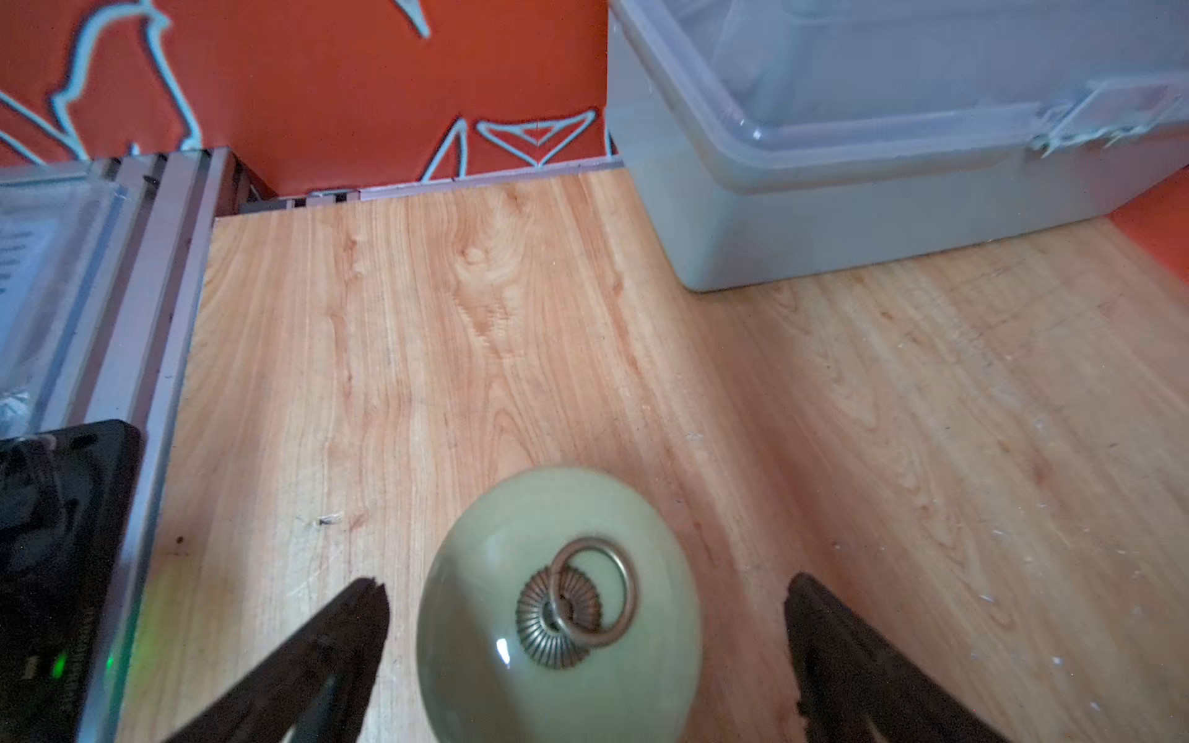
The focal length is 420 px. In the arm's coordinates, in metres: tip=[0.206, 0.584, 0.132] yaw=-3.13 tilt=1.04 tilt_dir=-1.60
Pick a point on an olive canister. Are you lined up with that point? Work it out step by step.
Olive canister: at (475, 579)
Where the gripper would land if lowered vertically: (581, 603)
Gap right in the picture ≈ -0.028 m
Gap up in the picture ≈ 0.005 m
Picture right, in the arm's axes = (cos(yaw), sin(yaw)) = (cos(-3.13), sin(-3.13)) = (-1.000, -0.012)
Picture up, in the arm's axes = (-sin(yaw), cos(yaw)) = (0.012, -1.000)
Move = gap right × picture right + gap up × picture up = -0.028 × (-1.000, -0.012) + 0.005 × (0.012, -1.000) = (0.028, -0.005) m
Target = tip + move = (0.206, 0.584) + (0.028, -0.005) = (0.234, 0.579) m
Distance to move = √(0.028² + (-0.005)²) = 0.028 m
Lined up (within 0.02 m)? 0.028 ≥ 0.02, so no
